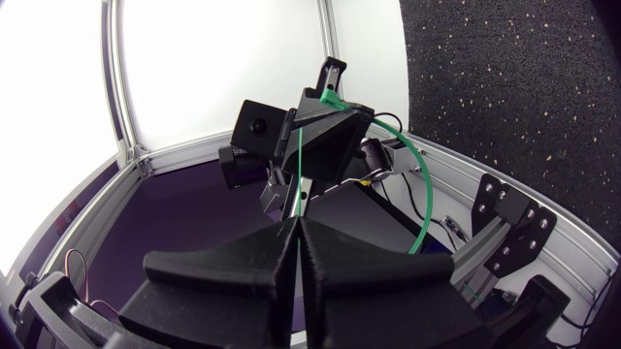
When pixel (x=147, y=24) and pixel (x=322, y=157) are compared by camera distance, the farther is pixel (x=147, y=24).
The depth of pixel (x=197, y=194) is 254.2cm.
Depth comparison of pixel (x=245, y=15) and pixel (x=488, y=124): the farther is pixel (x=245, y=15).
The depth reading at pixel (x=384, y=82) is 51.6cm.
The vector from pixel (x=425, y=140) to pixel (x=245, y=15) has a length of 65.1cm.
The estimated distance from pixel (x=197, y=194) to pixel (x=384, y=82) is 260.2cm.
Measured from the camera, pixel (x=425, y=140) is 41.5cm away.
